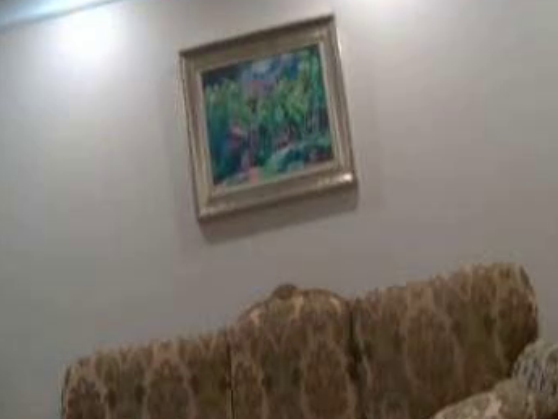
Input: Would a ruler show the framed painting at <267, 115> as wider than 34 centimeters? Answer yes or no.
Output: Yes.
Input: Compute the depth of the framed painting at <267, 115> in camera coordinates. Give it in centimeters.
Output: 270.0 centimeters.
